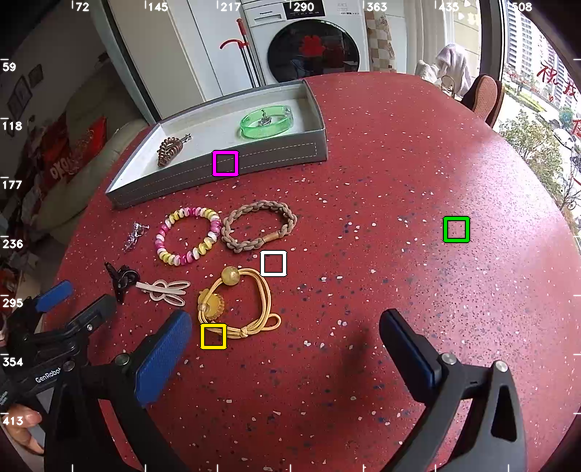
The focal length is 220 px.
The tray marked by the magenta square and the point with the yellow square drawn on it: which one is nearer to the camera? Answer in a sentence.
It's the point with the yellow square drawn on it.
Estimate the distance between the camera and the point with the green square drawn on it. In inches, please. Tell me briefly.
Estimated at 5.6 inches.
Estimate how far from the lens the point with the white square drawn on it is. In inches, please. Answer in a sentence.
The point with the white square drawn on it sits about 6.3 inches away.
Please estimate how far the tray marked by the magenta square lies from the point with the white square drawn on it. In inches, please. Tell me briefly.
Around 4.7 inches.
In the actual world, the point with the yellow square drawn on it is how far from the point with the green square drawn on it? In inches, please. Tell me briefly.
That's roughly 7.9 inches.
